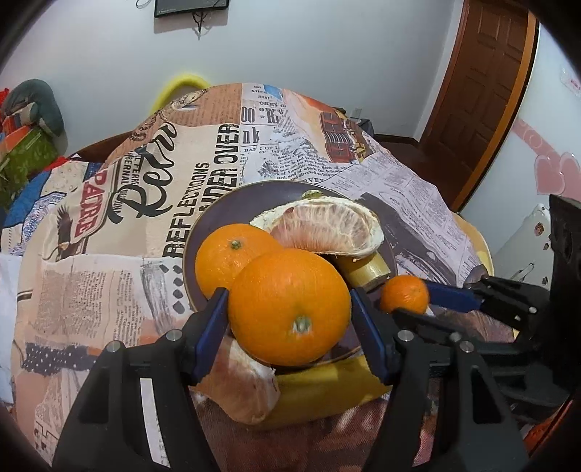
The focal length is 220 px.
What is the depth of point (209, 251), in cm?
14.3
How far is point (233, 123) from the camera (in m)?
0.403
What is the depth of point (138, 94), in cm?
87.4
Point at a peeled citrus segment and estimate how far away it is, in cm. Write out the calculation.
Position in the image: (326, 226)
Edge pixels: (257, 215), (383, 233)
Size in the image = √((383 - 257)² + (233 - 215)²) = 127 px
True size ≈ 10.8 cm
Distance = focal length × true size / size in the image = 220 × 10.8 / 127 = 18.7 cm
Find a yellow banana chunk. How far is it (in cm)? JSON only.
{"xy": [326, 382], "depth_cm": 11.4}
